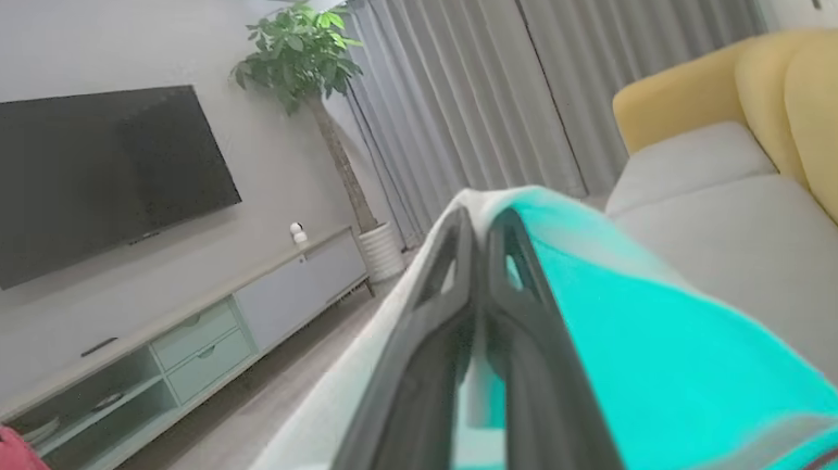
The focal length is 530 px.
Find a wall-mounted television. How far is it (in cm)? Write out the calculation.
Pixel: (85, 176)
Opposite edges: (60, 96), (116, 249)
Size in pixels = sqrt((116 - 60)^2 + (249 - 96)^2) = 163 px
Actual size: about 71.9 cm
Distance = focal length * actual size / size in pixels = 530 * 71.9 / 163 = 233.8 cm
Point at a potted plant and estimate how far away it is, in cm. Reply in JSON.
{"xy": [296, 56], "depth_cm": 347.9}
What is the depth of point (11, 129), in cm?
209.5
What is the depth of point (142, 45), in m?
2.800
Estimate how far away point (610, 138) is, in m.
3.782
